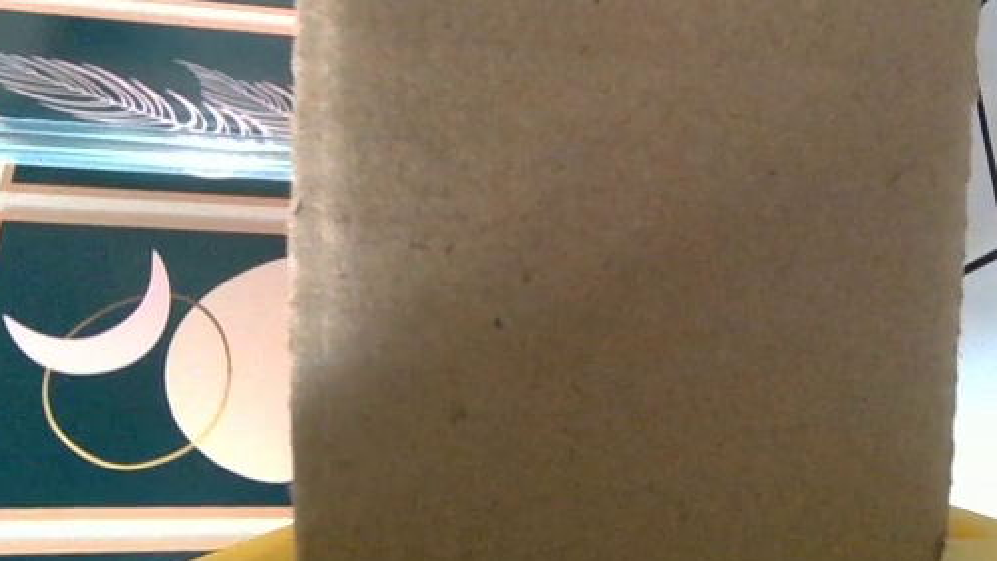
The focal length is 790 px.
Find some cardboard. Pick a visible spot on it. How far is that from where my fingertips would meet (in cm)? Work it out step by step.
Where the fingertips would meet: pixel (631, 536), depth ≈ 9.3 cm
Cardboard: pixel (635, 140), depth ≈ 6.0 cm
Forward = object depth - fingertip depth = 6.0 - 9.3 = -3.3 cm
Right of the fingertips ≈ 0.0 cm
Down from the fingertips ≈ -4.3 cm
Distance = √(forward² + right² + down²) = √((-3.3)² + 0.0² + (-4.3)²) = 5.4 cm
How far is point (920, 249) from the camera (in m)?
0.065
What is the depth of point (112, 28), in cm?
71.8
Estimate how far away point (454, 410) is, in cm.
6.0
